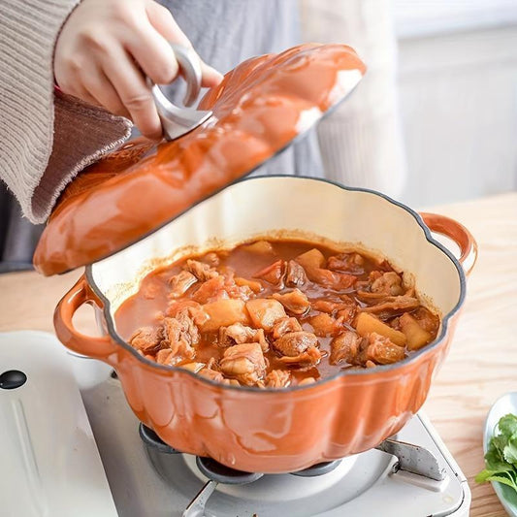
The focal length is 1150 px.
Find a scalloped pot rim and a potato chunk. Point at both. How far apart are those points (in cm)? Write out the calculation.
Scalloped pot rim: at (336, 375), depth: about 66.9 cm
Potato chunk: at (378, 328), depth: about 78.1 cm
Difference in the image plane: about 4.2 cm
Depth difference = 78.1 - 66.9 = 11.2 cm
Distance = sqrt(difference in the image plane^2 + depth difference^2) = sqrt(4.2^2 + 11.2^2) = 12.0 cm
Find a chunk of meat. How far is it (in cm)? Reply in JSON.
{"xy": [392, 306], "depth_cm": 80.7}
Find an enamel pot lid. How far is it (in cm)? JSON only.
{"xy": [197, 154], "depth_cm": 67.6}
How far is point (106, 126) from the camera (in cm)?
85.6
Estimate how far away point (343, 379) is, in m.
0.672
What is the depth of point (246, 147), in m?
0.661
